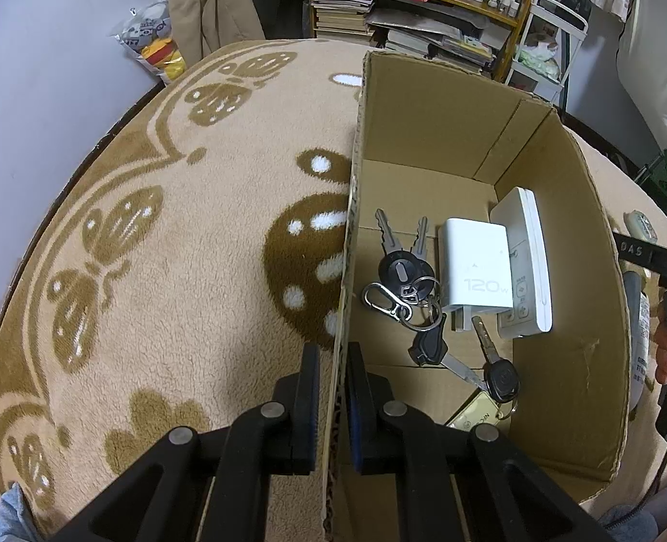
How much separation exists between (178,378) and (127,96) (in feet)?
3.88

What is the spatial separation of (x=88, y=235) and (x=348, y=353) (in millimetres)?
297

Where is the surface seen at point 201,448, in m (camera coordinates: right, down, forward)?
(-0.035, 0.048, 0.064)

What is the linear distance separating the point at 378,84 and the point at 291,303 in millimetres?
162

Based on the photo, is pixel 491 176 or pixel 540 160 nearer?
pixel 540 160

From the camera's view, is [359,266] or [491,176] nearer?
[359,266]

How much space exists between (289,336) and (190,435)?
5.08 inches

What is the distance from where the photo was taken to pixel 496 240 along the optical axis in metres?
0.19

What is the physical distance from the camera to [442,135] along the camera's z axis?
0.21 metres

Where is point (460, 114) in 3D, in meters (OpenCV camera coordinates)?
(0.094, -0.116, 0.183)

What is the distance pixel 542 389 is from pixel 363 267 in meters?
0.15

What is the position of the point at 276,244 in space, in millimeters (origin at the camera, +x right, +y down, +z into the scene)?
(-42, -20, 217)

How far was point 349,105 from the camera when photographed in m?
0.28

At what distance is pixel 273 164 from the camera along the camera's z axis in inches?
9.84

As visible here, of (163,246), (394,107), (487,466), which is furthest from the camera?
(163,246)

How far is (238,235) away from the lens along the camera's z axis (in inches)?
8.71

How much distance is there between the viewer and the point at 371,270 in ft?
0.69

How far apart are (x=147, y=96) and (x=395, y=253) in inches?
49.16

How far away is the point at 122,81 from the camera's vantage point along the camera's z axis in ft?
2.37

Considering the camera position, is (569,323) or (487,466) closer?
(487,466)

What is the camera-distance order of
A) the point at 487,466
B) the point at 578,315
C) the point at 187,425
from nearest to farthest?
the point at 487,466, the point at 578,315, the point at 187,425

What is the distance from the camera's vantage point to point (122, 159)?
0.27 meters

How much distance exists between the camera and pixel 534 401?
0.15 metres
